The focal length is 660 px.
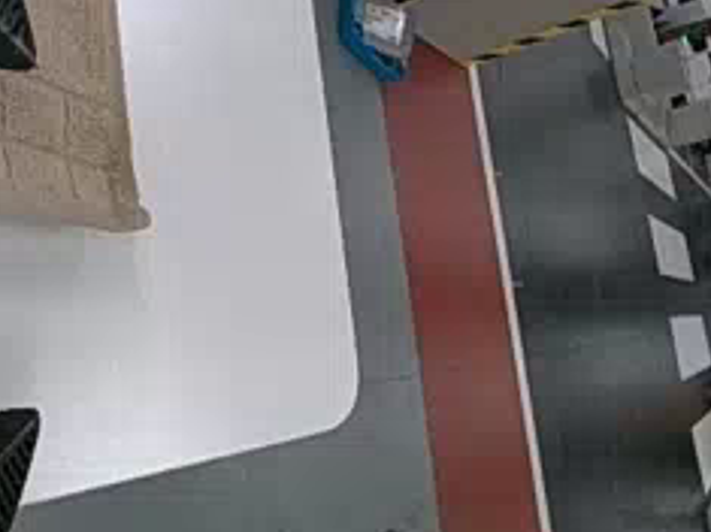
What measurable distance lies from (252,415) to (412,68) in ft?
7.946

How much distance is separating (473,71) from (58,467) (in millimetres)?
3106

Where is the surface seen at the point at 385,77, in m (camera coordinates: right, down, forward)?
(0.099, -0.649, 2.237)

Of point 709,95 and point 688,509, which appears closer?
point 688,509

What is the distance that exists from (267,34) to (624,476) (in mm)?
4098

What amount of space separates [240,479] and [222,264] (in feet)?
3.861

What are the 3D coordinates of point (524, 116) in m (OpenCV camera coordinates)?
(0.932, -0.837, 3.705)

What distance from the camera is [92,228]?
0.908 feet

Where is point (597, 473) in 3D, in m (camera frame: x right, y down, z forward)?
(1.248, 1.076, 3.577)

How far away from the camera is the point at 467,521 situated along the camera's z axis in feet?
7.479

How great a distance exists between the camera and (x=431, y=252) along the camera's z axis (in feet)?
7.921

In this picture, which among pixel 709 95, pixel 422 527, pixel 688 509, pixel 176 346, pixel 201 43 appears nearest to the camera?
pixel 176 346

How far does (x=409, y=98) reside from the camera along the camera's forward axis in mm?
2514

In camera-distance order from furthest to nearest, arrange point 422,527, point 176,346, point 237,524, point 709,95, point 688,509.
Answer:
point 709,95, point 688,509, point 422,527, point 237,524, point 176,346

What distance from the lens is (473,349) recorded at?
2.579 meters

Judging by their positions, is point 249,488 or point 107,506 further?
point 249,488

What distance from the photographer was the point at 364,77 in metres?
2.242

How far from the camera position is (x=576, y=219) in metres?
4.163

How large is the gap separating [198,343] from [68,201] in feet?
0.326

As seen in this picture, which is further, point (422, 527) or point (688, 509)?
point (688, 509)

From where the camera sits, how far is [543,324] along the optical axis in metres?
3.300

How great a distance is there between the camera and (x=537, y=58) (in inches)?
162.44

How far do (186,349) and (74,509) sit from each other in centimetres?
93.3
